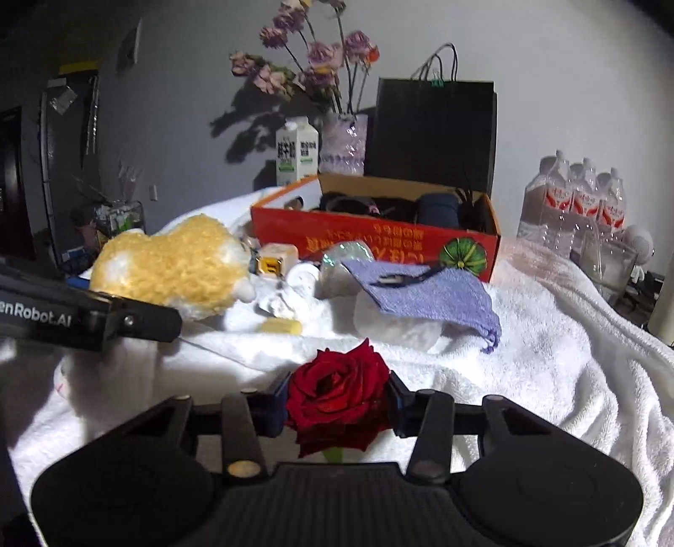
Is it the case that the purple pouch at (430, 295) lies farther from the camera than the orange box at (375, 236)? no
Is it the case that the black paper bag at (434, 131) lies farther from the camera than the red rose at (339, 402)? yes
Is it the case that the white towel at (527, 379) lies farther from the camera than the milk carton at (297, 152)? no
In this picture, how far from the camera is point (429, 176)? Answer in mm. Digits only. 554
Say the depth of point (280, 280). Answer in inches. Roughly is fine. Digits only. 15
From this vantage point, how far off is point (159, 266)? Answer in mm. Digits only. 140
